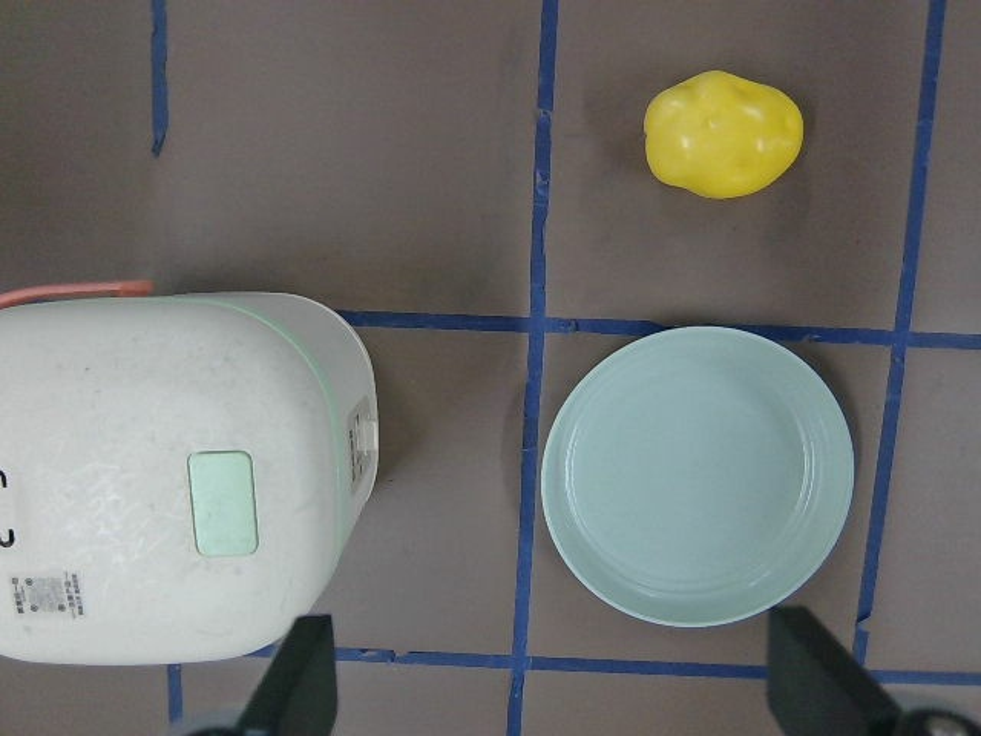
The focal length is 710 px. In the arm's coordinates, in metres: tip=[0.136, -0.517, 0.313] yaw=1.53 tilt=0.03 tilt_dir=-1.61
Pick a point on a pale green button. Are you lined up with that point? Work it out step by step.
Pale green button: pixel (223, 486)
Going straight down, the gripper lands at: (525, 409)
Offset right in the image ≈ -0.129 m
Offset up in the image ≈ -0.002 m
Image right, in the arm's axes = (cos(yaw), sin(yaw)) = (cos(1.53), sin(1.53)) = (0.041, 0.999)
Image up, in the arm's axes = (-sin(yaw), cos(yaw)) = (-0.999, 0.041)
Move = offset right × image right + offset up × image up = -0.129 × (0.041, 0.999) + (-0.002) × (-0.999, 0.041) = (-0.003, -0.129) m
Target = tip + move = (0.136, -0.517) + (-0.003, -0.129) = (0.133, -0.646) m
Length of the move = √((-0.003)² + (-0.129)²) = 0.129 m
Lined up (within 0.02 m)? 0.129 ≥ 0.02, so no
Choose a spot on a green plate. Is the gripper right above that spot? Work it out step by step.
Green plate: pixel (699, 463)
Going straight down, the gripper lands at: (525, 409)
Offset right in the image ≈ 0.116 m
Offset up in the image ≈ -0.037 m
Image right, in the arm's axes = (cos(yaw), sin(yaw)) = (cos(1.53), sin(1.53)) = (0.041, 0.999)
Image up, in the arm's axes = (-sin(yaw), cos(yaw)) = (-0.999, 0.041)
Move = offset right × image right + offset up × image up = 0.116 × (0.041, 0.999) + (-0.037) × (-0.999, 0.041) = (0.042, 0.114) m
Target = tip + move = (0.136, -0.517) + (0.042, 0.114) = (0.178, -0.403) m
Length of the move = √(0.042² + 0.114²) = 0.121 m
Lined up (within 0.02 m)? 0.121 ≥ 0.02, so no
